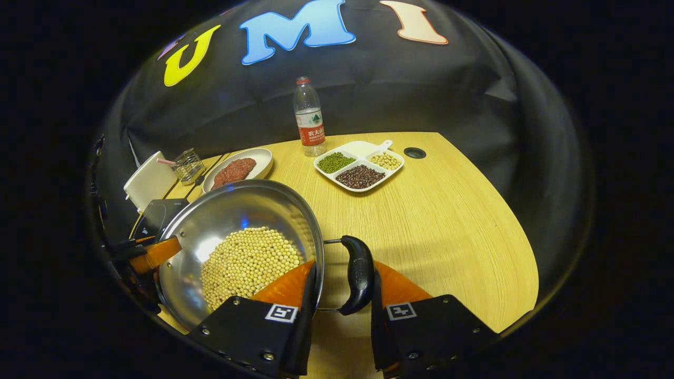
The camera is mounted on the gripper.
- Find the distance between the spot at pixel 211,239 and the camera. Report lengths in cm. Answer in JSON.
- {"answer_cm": 21.4}
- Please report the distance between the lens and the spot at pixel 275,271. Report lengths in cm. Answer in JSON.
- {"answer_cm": 17.7}
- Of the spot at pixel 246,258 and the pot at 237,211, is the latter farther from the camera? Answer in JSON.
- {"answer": true}
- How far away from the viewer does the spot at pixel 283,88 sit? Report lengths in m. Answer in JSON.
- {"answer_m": 0.389}
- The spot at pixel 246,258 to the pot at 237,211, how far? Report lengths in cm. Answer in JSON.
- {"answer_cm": 8.6}
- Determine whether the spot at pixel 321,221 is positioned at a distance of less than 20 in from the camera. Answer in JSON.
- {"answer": true}
